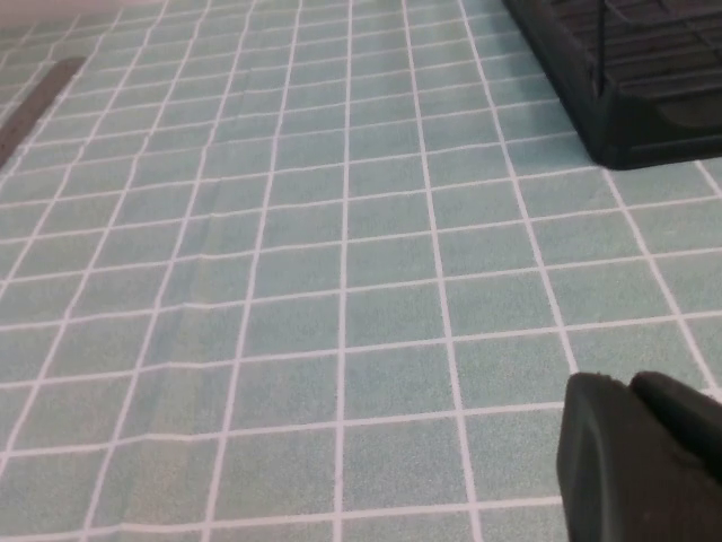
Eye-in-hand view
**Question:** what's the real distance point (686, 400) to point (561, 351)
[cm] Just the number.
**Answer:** 23.0

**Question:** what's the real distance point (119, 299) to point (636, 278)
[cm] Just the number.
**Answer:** 30.1

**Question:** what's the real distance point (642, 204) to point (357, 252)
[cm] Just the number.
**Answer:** 16.8

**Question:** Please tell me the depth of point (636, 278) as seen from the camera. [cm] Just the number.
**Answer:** 35.2

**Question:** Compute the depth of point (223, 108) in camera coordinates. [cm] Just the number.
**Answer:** 62.9

